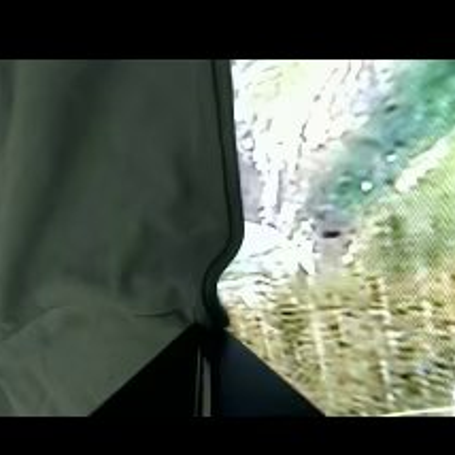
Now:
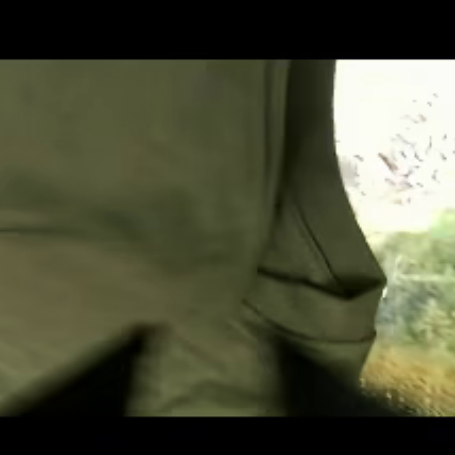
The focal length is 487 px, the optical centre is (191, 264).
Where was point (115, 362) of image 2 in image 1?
on the gripper
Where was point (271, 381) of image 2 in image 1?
on the gripper
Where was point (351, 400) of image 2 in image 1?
on the gripper
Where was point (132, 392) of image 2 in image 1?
on the gripper
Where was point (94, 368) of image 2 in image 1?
on the gripper
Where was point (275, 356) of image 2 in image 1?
on the gripper
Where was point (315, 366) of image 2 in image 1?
on the gripper
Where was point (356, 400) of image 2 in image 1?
on the gripper
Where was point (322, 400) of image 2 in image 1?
on the gripper
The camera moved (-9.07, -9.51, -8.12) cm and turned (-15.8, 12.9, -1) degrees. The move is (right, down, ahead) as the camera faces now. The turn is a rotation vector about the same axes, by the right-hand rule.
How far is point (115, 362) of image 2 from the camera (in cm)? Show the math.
Same point in image 1: it moves with the camera, so can't triangulate
Depth by eye ≈ 13.0 cm
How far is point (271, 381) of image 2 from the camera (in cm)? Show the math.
Same point in image 1: it moves with the camera, so can't triangulate
Depth by eye ≈ 14.4 cm
